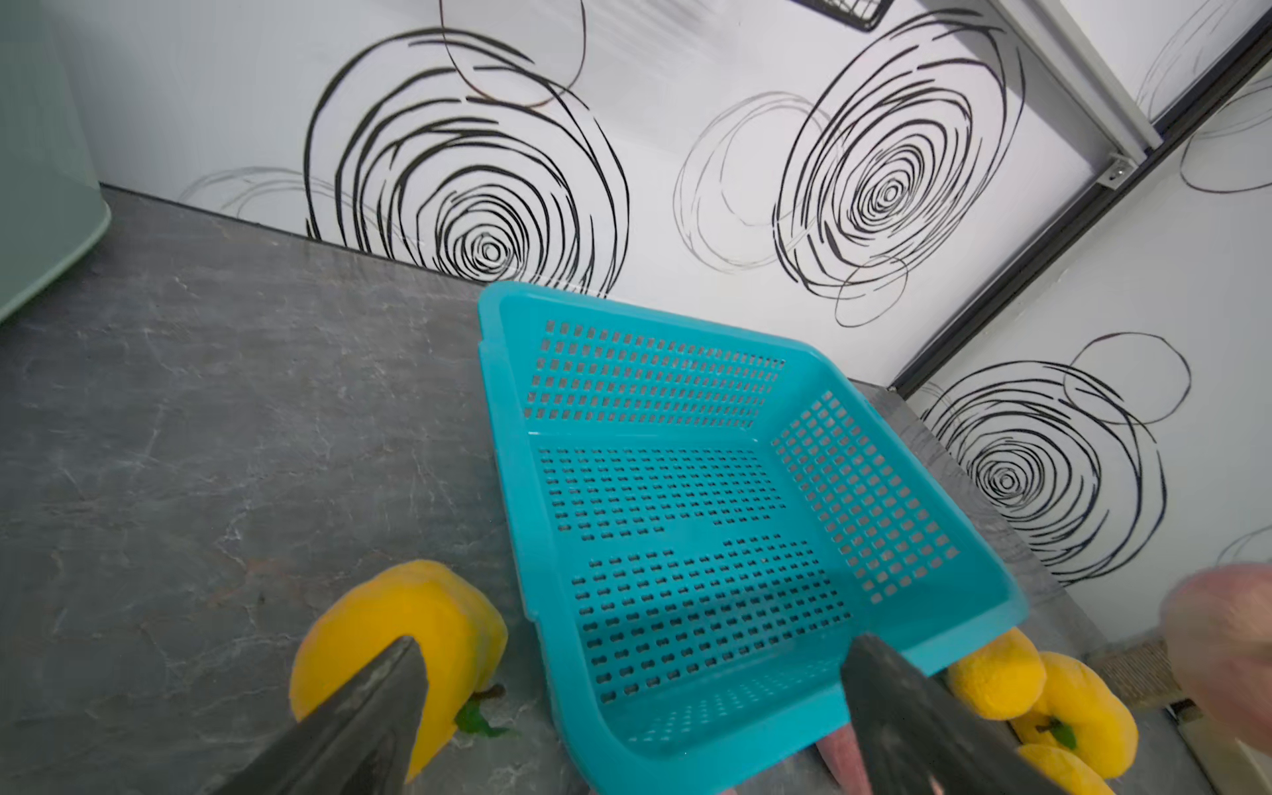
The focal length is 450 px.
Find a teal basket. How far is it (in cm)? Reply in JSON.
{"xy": [731, 523], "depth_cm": 38.6}
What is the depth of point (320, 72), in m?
0.355
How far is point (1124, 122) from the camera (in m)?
0.542
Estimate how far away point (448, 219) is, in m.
0.452
